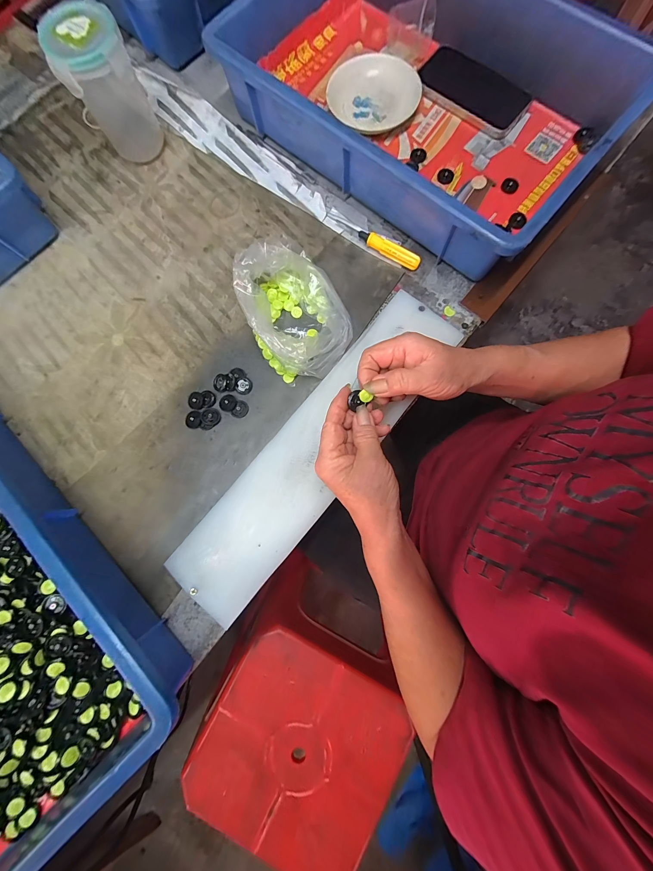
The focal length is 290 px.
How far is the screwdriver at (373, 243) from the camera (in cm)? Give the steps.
Opposite edges: (327, 212), (419, 267)
Real size across the view ~ 13.2 cm
Size in pixels = sqrt((419 - 327)**2 + (267 - 212)**2) = 107 px
Distance from the camera = focal length * real size / size in pixels = 290 * 13.2 / 107 = 35.8 cm
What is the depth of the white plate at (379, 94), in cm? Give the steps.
Opposite edges: (325, 93), (422, 93)
Real size across the view ~ 12.9 cm
Size in pixels = 422 - 325 = 97 px
Distance from the camera = focal length * real size / size in pixels = 290 * 12.9 / 97 = 38.6 cm
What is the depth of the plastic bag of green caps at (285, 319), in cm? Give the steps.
Opposite edges: (256, 241), (325, 376)
Real size across the view ~ 16.8 cm
Size in pixels = sqrt((325 - 256)**2 + (376 - 241)**2) = 152 px
Distance from the camera = focal length * real size / size in pixels = 290 * 16.8 / 152 = 32.1 cm
